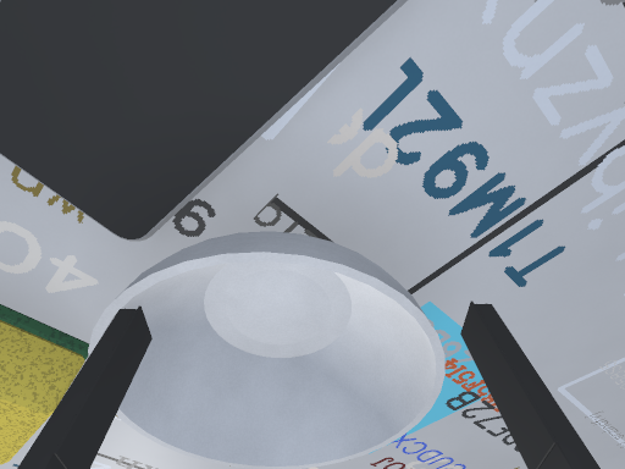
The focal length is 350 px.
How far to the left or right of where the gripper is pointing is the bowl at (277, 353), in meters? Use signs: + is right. -0.015
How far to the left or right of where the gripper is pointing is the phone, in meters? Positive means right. -0.042
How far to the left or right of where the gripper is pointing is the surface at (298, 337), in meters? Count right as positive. -0.004
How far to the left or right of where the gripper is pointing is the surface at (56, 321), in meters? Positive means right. -0.116
